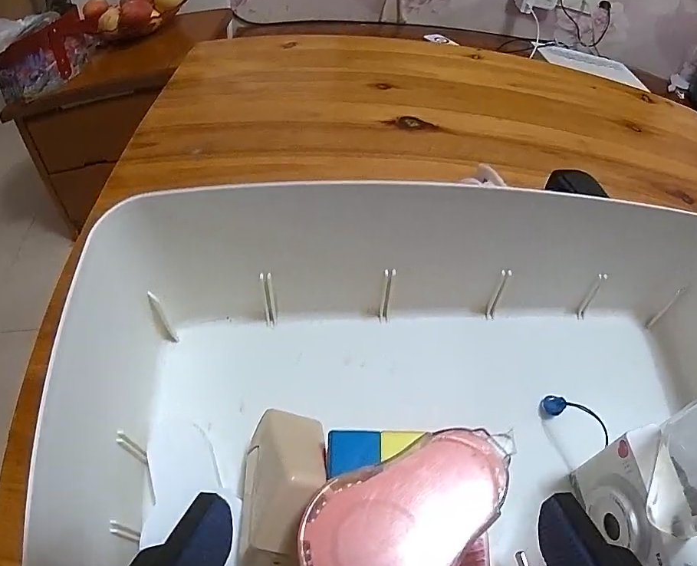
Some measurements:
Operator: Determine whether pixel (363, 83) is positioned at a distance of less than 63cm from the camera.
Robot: yes
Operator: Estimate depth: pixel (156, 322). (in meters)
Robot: 0.224
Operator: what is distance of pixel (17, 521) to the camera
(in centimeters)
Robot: 17.3
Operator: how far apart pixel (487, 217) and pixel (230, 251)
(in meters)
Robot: 0.115
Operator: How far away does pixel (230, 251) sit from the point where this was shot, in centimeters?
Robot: 20.9
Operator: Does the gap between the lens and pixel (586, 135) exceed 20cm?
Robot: yes
